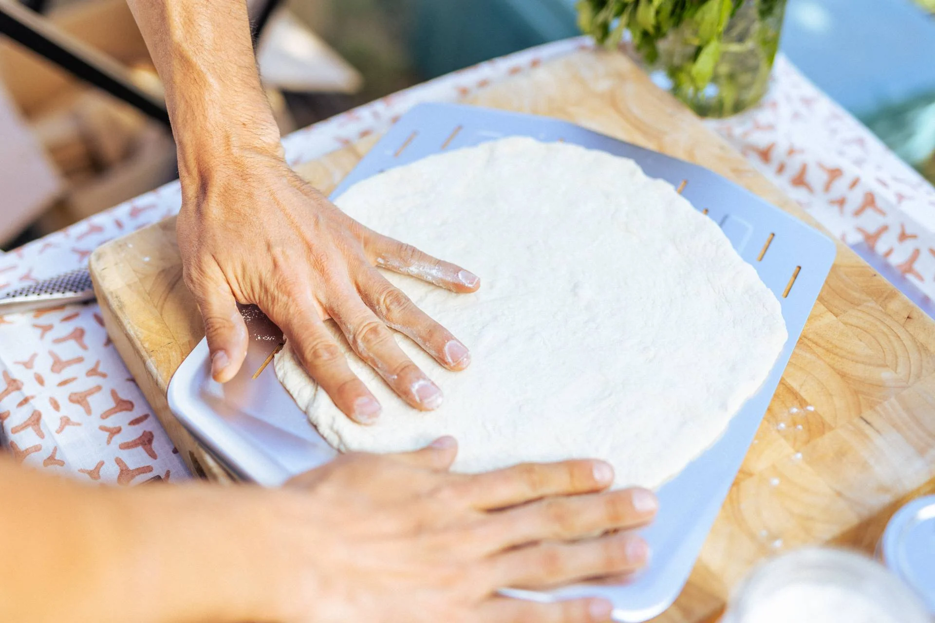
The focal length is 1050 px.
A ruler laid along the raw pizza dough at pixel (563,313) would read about 28.0 cm.
